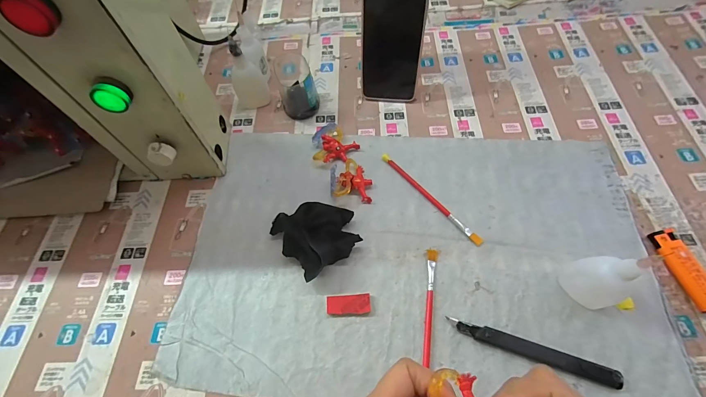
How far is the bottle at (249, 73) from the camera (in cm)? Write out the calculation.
Edges: (231, 37), (253, 109)
True size parallel to the image plane: about 10.3 cm
Size in pixels = sqrt((253 - 231)^2 + (109 - 37)^2) = 75 px
Focal length: about 310 px
Distance = focal length * true size / size in pixels = 310 * 10.3 / 75 = 42.6 cm
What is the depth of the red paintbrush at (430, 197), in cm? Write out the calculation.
Edges: (381, 156), (481, 244)
True size parallel to the image plane: about 15.7 cm
Size in pixels = sqrt((481 - 381)^2 + (244 - 156)^2) = 133 px
Distance = focal length * true size / size in pixels = 310 * 15.7 / 133 = 36.6 cm
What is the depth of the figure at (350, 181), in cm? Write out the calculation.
Edges: (332, 191), (372, 200)
True size parallel to the image plane: about 4.9 cm
Size in pixels = sqrt((372 - 332)^2 + (200 - 191)^2) = 41 px
Distance = focal length * true size / size in pixels = 310 * 4.9 / 41 = 37.0 cm
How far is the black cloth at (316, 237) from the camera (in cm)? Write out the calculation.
Edges: (284, 256), (353, 211)
True size parallel to the image plane: about 8.9 cm
Size in pixels = sqrt((353 - 284)^2 + (256 - 211)^2) = 82 px
Distance = focal length * true size / size in pixels = 310 * 8.9 / 82 = 33.6 cm
